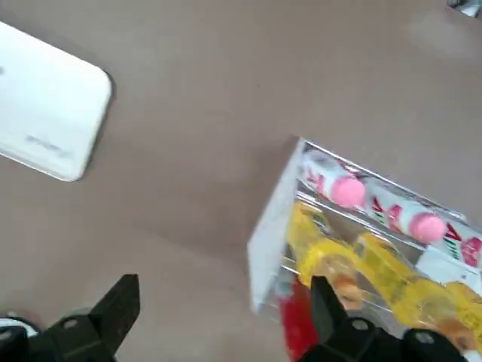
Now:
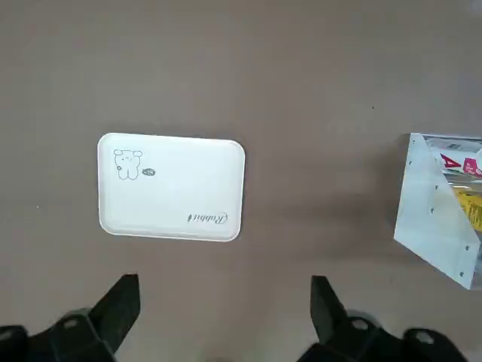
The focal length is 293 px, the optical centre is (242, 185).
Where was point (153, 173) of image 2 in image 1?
[2, 72]
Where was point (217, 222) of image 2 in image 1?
[60, 155]
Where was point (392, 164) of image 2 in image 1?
[271, 164]
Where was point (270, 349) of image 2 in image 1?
hidden
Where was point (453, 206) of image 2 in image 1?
[287, 221]
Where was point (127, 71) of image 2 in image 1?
out of view
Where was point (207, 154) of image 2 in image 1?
[70, 75]
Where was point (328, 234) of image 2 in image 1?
[180, 214]
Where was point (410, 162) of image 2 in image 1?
[288, 169]
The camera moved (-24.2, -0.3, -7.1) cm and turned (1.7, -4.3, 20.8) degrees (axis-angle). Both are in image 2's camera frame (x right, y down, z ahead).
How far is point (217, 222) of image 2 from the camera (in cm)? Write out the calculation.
Same point in image 1: (60, 155)
Lens distortion: small
Without the rotation = (60, 155) rotated by (-1.7, 4.3, -20.8) degrees = (91, 225)
Disparity in x = 91 − 217 = -126 px
Pixels from centre = 91 − 242 = -151 px
Depth = (focal length × move right − pixels from centre × move ahead) / disparity = (293 × (-24.2) − (-151) × (-7.1)) / (-126) = (-7090.6 − 1072.1) / (-126) = -8162.7 / (-126) = 64.8 cm
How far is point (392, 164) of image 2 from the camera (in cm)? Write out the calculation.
Same point in image 1: (271, 164)
Lens distortion: small
Without the rotation = (271, 164) rotated by (-1.7, 4.3, -20.8) degrees = (285, 159)
Disparity in x = 285 − 392 = -107 px
Pixels from centre = 285 − 242 = 43 px
Depth = (focal length × move right − pixels from centre × move ahead) / disparity = (293 × (-24.2) − 43 × (-7.1)) / (-107) = (-7090.6 − (-305.3)) / (-107) = -6785.3 / (-107) = 63.4 cm
